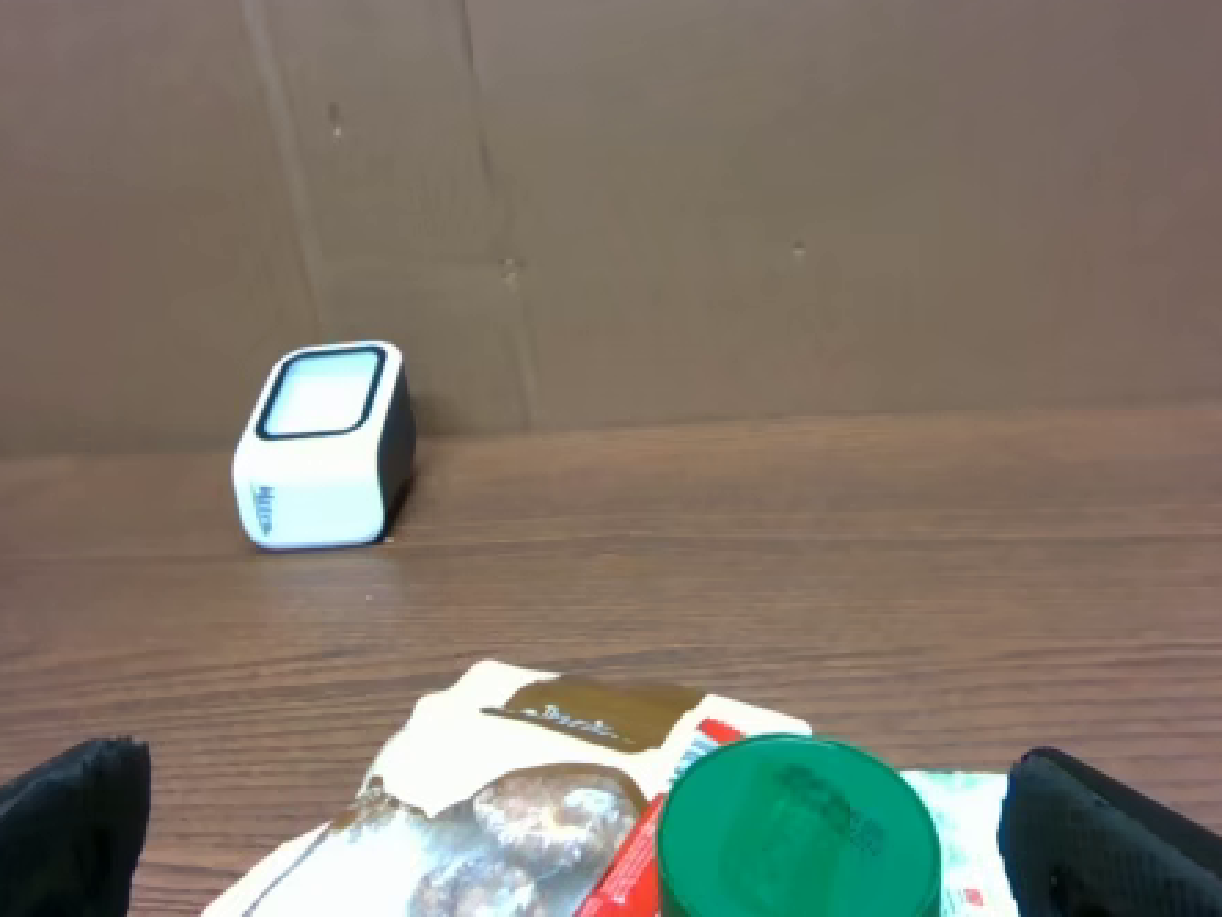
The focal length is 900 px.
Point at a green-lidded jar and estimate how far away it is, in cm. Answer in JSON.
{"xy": [796, 827], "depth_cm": 20.9}
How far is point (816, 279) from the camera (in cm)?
57.9
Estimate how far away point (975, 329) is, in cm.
57.5
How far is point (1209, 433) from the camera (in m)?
0.525
